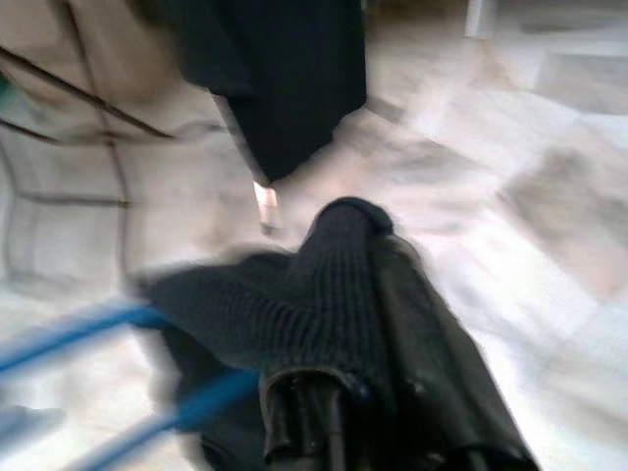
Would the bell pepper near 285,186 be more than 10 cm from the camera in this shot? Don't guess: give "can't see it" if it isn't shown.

can't see it

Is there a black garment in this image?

yes

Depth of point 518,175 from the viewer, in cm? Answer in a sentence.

Point 518,175 sits 95.5 cm from the camera.

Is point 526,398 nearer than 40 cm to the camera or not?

no

